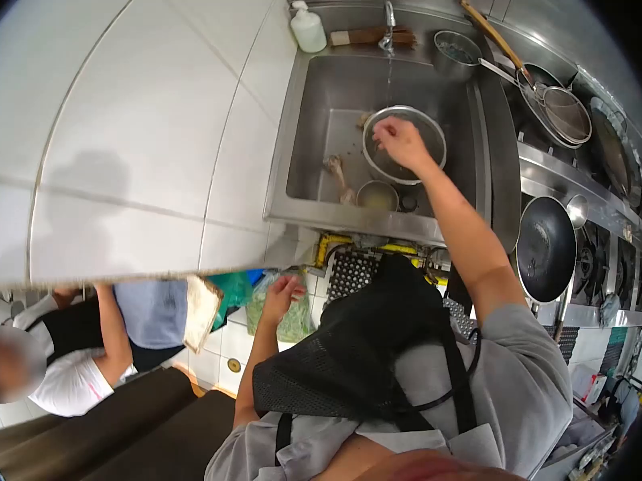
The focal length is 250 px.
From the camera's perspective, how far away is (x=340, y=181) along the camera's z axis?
3.024ft

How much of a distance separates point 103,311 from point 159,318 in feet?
0.618

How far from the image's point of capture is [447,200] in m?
0.365

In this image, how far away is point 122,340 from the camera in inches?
18.53

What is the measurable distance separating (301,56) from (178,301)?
83.6cm

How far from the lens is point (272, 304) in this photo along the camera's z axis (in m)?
0.534

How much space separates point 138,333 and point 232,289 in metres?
0.307

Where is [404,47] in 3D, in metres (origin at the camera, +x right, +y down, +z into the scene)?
(0.316, -0.696, 0.650)

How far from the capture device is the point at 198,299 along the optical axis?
1.796 ft

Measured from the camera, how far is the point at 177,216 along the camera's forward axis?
1.107ft

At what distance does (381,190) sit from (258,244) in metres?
0.523

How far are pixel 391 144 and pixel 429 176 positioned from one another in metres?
0.088

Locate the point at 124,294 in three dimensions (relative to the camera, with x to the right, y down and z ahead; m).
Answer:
(-0.499, 0.135, 0.471)

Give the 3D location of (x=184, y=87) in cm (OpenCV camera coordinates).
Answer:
(-21.3, -25.3, 29.8)

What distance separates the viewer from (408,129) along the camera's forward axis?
1.279 feet

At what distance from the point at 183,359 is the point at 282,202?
156.8 centimetres

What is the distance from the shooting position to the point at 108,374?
15.88 inches

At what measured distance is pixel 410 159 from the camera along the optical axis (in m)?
0.395

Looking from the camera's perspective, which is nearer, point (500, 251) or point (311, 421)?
point (311, 421)
